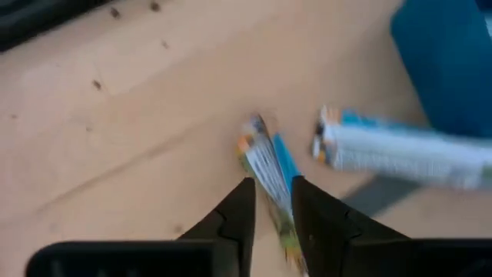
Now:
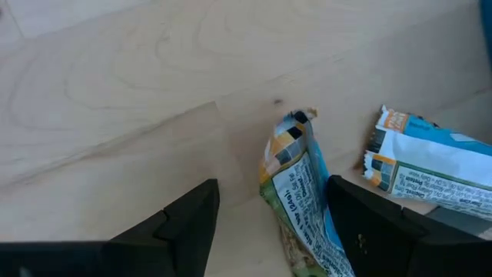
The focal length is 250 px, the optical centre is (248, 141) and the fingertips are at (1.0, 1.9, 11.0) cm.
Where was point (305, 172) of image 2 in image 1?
[267, 151]
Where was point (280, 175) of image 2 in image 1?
[250, 152]
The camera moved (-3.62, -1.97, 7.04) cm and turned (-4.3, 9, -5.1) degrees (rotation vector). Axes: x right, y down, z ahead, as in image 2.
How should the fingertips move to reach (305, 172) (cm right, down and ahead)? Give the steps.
Match in image 1: (267, 151)
Lens distortion: small
Corrected for the turn = (267, 151) rotated by (4.3, -9, 5.1) degrees = (228, 132)
Parallax in x = 228 − 305 = -77 px
Pixels from centre = 228 − 248 = -20 px
Depth = (focal length × move right − pixels from centre × move ahead) ÷ parallax = (250 × (-3.62) − (-20) × 7.04) ÷ (-77) = (-905 − (-140.8)) ÷ (-77) = -764.2 ÷ (-77) = 9.9 cm
Right of the camera = (x − centre x) × depth ÷ focal length = (305 − 248) × 9.9 ÷ 250 = 2.3 cm
Down from the camera = (y − centre y) × depth ÷ focal length = (172 − 141) × 9.9 ÷ 250 = 1.2 cm
Offset = (right, down, depth) − fingertips = (2.3, 1.2, 9.9) − (1.0, 1.9, 11.0) = (1.3, -0.7, -1.1) cm
Is that point where the fingertips would close? yes
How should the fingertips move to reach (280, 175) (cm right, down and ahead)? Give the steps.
Match in image 1: (250, 152)
Lens distortion: small
Corrected for the turn = (250, 152) rotated by (4.3, -9, 5.1) degrees = (210, 132)
Parallax in x = 210 − 280 = -70 px
Pixels from centre = 210 − 248 = -38 px
Depth = (focal length × move right − pixels from centre × move ahead) ÷ parallax = (250 × (-3.62) − (-38) × 7.04) ÷ (-70) = (-905 − (-267.52)) ÷ (-70) = -637.48 ÷ (-70) = 9.1 cm
Right of the camera = (x − centre x) × depth ÷ focal length = (280 − 248) × 9.1 ÷ 250 = 1.2 cm
Down from the camera = (y − centre y) × depth ÷ focal length = (175 − 141) × 9.1 ÷ 250 = 1.2 cm
Offset = (right, down, depth) − fingertips = (1.2, 1.2, 9.1) − (1.0, 1.9, 11.0) = (0.2, -0.7, -1.9) cm
Is that point where the fingertips would close? maybe
